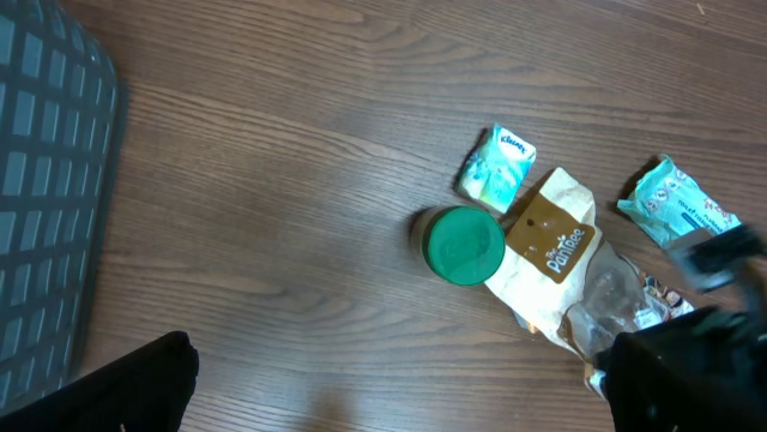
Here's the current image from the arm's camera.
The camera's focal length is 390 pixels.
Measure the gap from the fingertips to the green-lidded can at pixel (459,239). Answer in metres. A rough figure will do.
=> 0.23 m
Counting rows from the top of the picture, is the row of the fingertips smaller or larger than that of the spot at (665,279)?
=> Larger
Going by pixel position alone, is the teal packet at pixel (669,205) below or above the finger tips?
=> Above
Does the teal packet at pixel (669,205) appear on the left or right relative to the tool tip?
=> Right
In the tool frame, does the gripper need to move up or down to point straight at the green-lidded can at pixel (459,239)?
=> Down
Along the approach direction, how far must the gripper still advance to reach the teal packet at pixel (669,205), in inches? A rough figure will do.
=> 11 in
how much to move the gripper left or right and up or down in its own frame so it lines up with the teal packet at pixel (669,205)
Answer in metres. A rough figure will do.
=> 0.29 m right, then 0.09 m down
